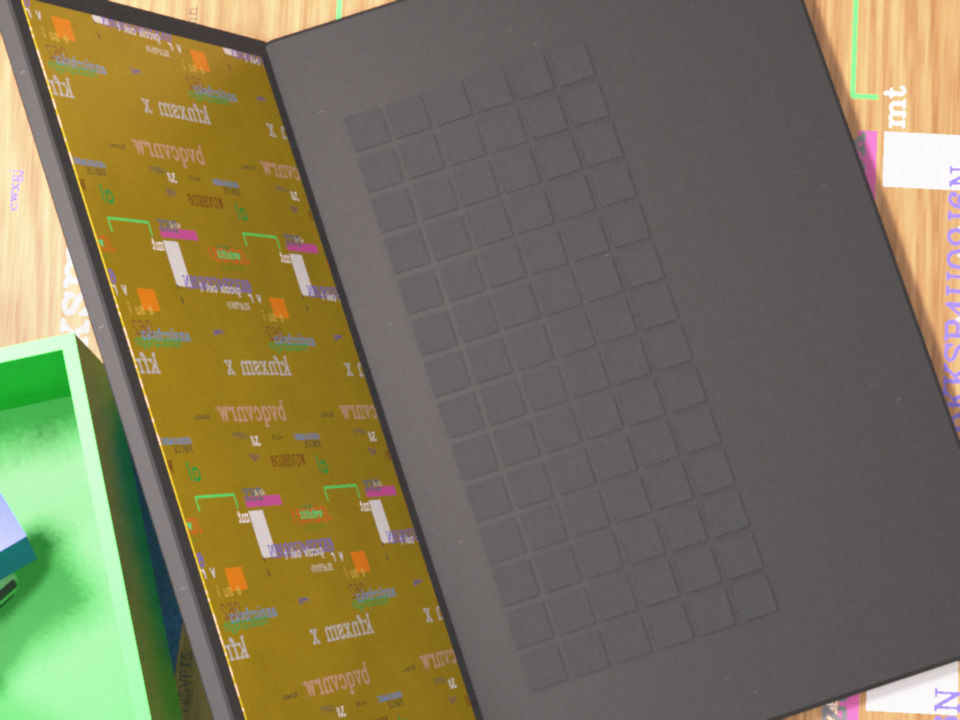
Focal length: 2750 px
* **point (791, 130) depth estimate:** 121.0 cm.
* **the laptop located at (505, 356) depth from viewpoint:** 119.4 cm.
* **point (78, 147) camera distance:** 102.2 cm.
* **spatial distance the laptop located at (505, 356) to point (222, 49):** 17.9 cm.
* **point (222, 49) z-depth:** 117.1 cm.
